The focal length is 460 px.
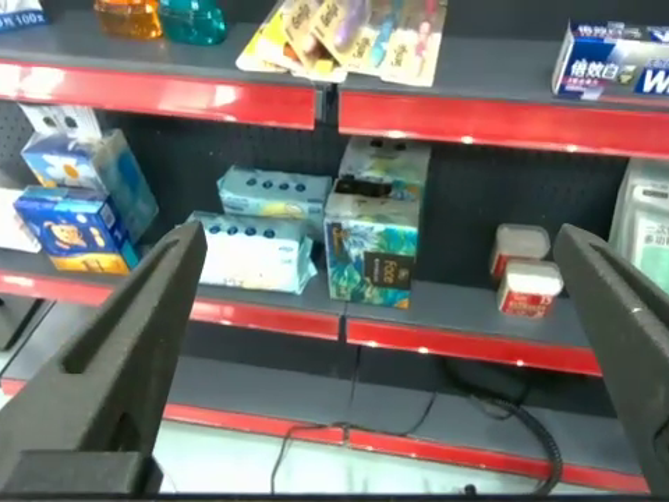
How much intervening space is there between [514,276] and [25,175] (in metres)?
0.904

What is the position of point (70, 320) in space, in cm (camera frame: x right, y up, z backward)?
(-65.2, -17.1, -114.3)

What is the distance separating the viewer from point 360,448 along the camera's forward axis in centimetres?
99.9

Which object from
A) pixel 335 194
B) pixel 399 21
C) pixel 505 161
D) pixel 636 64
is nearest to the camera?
pixel 636 64

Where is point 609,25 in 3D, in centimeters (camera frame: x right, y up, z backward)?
(25.2, 20.6, -40.6)

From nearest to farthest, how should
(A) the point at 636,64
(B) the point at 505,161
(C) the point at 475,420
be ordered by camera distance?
1. (A) the point at 636,64
2. (B) the point at 505,161
3. (C) the point at 475,420

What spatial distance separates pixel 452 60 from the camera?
1.592 ft

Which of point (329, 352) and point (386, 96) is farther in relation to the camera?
point (329, 352)

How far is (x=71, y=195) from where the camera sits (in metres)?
0.723

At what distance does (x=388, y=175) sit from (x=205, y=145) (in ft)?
1.152

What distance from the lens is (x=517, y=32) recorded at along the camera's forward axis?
20.93 inches

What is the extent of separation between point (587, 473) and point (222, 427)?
786 mm

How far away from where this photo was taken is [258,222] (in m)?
0.756

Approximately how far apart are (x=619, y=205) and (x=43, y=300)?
1448 mm

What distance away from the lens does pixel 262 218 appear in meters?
0.769

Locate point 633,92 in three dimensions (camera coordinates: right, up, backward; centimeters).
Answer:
(27.9, 14.7, -41.2)

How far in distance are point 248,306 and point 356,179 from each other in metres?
0.270

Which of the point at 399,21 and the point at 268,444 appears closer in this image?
the point at 399,21

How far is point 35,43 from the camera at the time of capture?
0.533 m

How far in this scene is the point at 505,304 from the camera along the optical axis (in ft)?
2.362

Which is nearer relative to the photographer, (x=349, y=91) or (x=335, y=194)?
(x=349, y=91)

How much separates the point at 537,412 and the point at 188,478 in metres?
0.778

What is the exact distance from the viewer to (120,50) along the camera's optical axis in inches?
20.22
